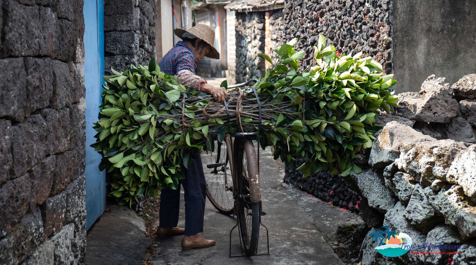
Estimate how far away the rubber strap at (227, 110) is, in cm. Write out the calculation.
Edges: (224, 99), (229, 122)
Physical size ≈ 18.7 cm
Size in the image = sqrt((229 - 224)^2 + (122 - 99)^2) = 24 px
Focal length ≈ 430 px
Distance = focal length * physical size / size in the image = 430 * 18.7 / 24 = 335.0 cm
